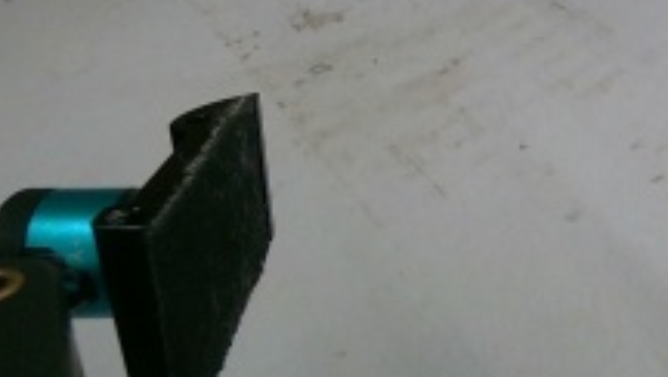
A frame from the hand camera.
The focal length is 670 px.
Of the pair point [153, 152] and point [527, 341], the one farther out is point [153, 152].
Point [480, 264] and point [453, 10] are 122 millimetres apart.
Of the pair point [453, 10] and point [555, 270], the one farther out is point [453, 10].
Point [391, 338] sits 181 millimetres from the camera.
